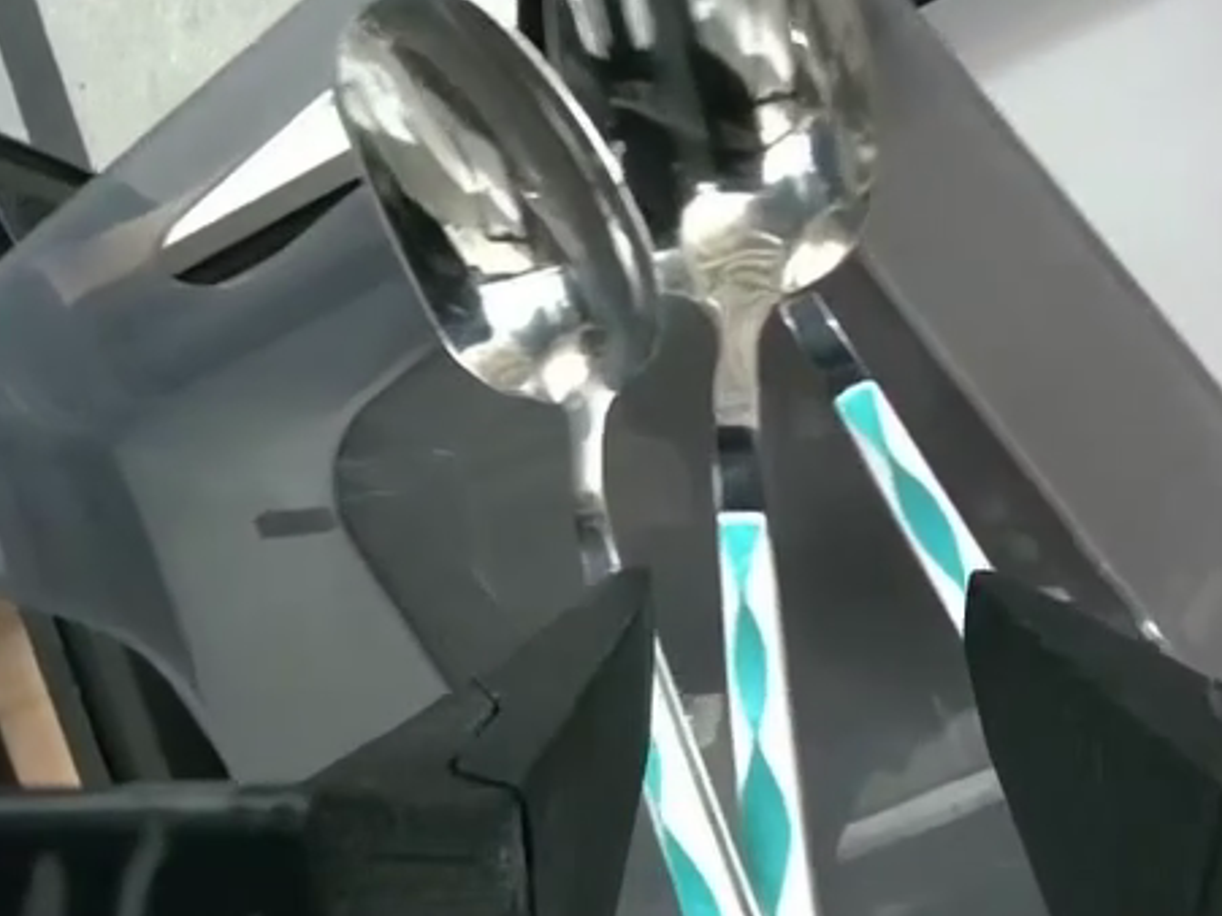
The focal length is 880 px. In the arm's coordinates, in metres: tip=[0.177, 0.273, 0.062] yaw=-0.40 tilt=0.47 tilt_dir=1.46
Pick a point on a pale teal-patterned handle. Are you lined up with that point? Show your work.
Pale teal-patterned handle: pixel (760, 697)
Where the gripper would land: (834, 580)
Offset right in the image ≈ -0.009 m
Offset up in the image ≈ -0.016 m
Image right, in the arm's axes = (cos(yaw), sin(yaw)) = (cos(-0.40), sin(-0.40)) = (0.921, -0.389)
Image up, in the arm's axes = (-sin(yaw), cos(yaw)) = (0.389, 0.921)
Move = offset right · image right + offset up · image up = -0.009 · (0.921, -0.389) + (-0.016) · (0.389, 0.921) = (-0.015, -0.011) m
Target = tip + move = (0.177, 0.273) + (-0.015, -0.011) = (0.162, 0.262) m
Length of the move = √((-0.015)² + (-0.011)²) = 0.019 m
Lined up (within 0.02 m)? 0.019 < 0.02, so yes
